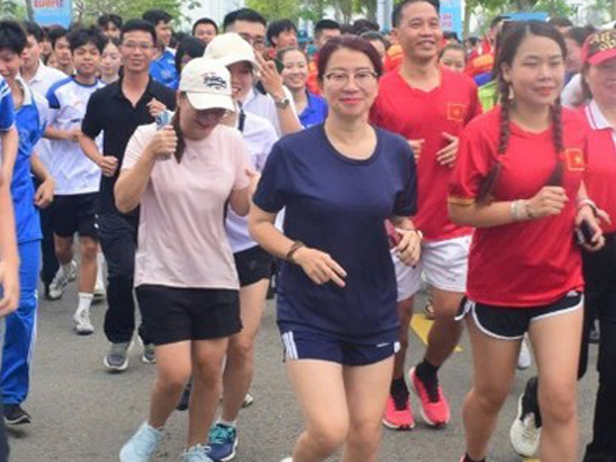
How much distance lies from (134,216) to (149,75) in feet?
3.66

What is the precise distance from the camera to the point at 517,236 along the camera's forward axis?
187 inches

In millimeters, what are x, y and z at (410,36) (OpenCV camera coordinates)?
(483, -919, 6272)

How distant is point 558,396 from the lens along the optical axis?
4656 mm

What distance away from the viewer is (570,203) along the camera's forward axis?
4.79m

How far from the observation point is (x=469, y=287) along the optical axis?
493cm

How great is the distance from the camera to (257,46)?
8984mm

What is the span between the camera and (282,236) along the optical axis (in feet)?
15.2

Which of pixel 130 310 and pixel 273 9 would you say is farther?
pixel 273 9

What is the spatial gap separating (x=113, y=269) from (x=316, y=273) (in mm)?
3026

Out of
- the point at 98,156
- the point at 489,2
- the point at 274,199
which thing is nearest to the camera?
the point at 274,199

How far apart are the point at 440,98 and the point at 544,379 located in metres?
1.97

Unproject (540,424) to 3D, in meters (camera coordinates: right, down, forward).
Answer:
(1.05, 0.87, 6.00)

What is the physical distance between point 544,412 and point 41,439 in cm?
277

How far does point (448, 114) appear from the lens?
627 cm

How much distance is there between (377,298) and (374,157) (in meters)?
0.50

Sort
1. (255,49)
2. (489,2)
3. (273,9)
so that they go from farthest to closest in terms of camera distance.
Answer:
(273,9), (489,2), (255,49)

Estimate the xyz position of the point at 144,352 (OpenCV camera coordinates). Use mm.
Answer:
(-1000, 743, 8188)

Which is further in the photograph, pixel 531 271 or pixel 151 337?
pixel 151 337

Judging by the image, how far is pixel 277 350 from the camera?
845cm

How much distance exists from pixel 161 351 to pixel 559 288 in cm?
169

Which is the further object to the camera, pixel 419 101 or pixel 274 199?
pixel 419 101

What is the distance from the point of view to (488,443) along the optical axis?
5433 mm
